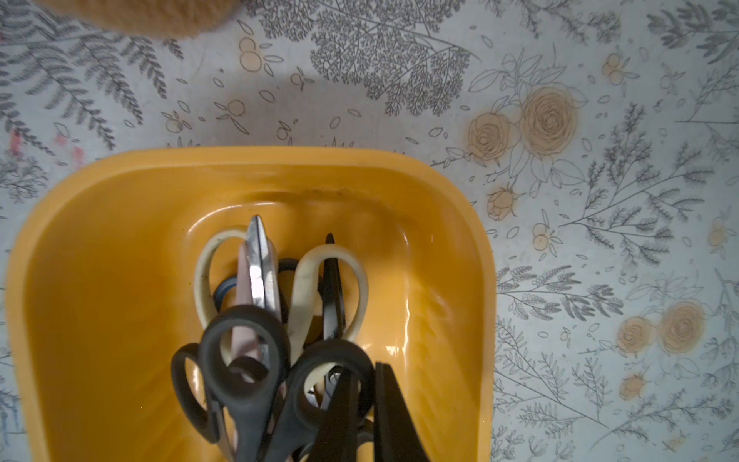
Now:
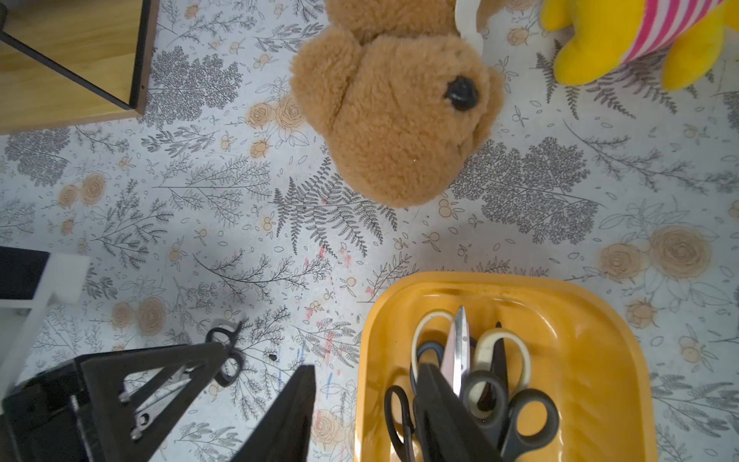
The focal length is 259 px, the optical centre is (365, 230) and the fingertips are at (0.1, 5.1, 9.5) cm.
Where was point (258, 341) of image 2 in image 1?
out of view
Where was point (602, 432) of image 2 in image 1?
[443, 351]
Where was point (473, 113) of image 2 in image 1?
out of view
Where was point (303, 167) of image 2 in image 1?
out of view
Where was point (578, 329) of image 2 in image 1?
[429, 230]
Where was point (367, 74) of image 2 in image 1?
out of view
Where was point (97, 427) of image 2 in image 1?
out of view
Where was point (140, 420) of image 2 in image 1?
out of view
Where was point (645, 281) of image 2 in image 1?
[510, 162]
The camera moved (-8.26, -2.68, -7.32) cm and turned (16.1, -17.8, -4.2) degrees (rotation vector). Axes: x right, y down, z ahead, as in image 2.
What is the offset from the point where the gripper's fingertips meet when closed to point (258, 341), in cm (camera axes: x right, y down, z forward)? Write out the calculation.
Same point in image 1: out of view, so can't triangulate
Depth ≈ 25.9 cm
Right of the camera ≈ -10.7 cm
Down from the camera ≈ 10.4 cm
Offset = (right, down, depth) − fingertips = (-10.7, 10.4, 25.9) − (0.1, 5.1, 9.5) = (-10.8, 5.3, 16.4) cm
Between the fingers? no
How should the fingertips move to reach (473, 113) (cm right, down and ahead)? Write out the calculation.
Same point in image 1: out of view, so can't triangulate
Depth ≈ 15.5 cm
Right of the camera ≈ 6.4 cm
Down from the camera ≈ -6.5 cm
Offset = (right, down, depth) − fingertips = (6.4, -6.5, 15.5) − (0.1, 5.1, 9.5) = (6.3, -11.6, 6.0) cm
Between the fingers? no
